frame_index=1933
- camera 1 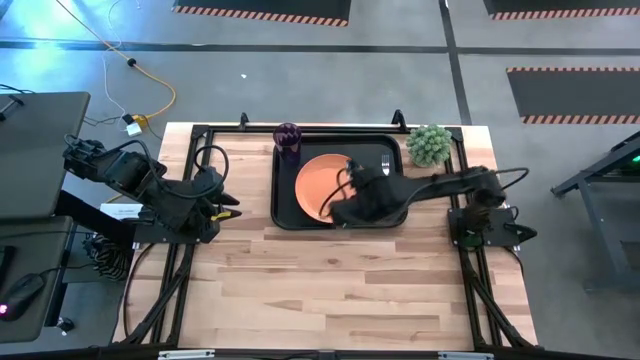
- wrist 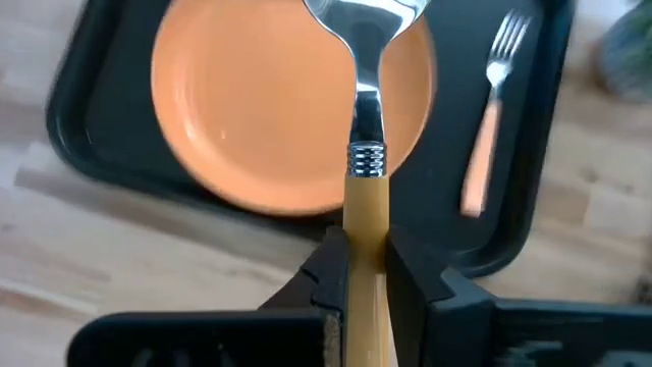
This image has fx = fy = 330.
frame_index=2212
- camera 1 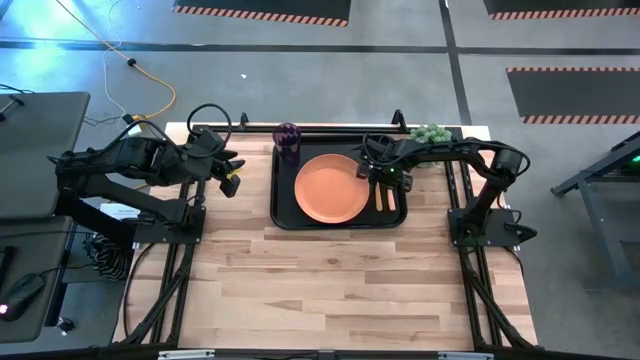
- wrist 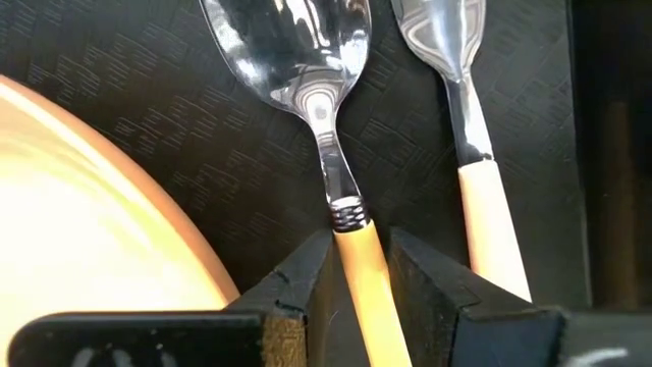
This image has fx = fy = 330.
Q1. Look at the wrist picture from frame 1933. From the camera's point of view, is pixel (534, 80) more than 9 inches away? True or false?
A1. true

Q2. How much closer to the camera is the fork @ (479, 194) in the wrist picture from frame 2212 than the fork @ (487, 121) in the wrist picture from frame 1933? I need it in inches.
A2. 8.9 inches

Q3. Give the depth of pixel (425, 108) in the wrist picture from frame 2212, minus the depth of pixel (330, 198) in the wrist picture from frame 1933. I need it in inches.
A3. -7.6 inches

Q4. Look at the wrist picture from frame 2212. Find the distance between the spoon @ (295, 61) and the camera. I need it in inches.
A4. 3.7 inches

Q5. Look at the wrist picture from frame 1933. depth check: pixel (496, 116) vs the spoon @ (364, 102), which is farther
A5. pixel (496, 116)

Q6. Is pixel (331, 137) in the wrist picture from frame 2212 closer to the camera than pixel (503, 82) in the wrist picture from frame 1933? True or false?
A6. true

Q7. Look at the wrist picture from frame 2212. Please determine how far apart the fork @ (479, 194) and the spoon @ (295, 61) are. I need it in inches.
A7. 2.5 inches

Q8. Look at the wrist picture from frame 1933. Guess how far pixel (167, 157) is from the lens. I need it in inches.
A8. 12.4 inches

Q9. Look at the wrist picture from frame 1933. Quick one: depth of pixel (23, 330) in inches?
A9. 11.6 inches

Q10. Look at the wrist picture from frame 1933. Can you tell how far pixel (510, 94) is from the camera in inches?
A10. 13.2 inches

